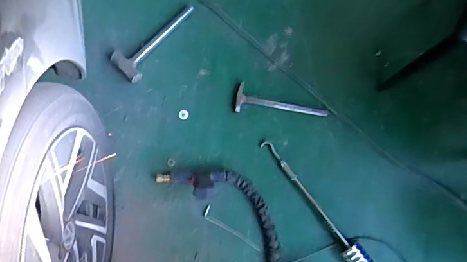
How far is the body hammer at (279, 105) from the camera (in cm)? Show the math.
Edges: (234, 107), (328, 111)
True size across the view ≈ 30.4 cm
Size in pixels = √((328 − 234)² + (111 − 107)²) = 94 px
Focal length ≈ 380 px
Distance from the camera = focal length × true size ÷ size in pixels = 380 × 30.4 ÷ 94 = 122.9 cm
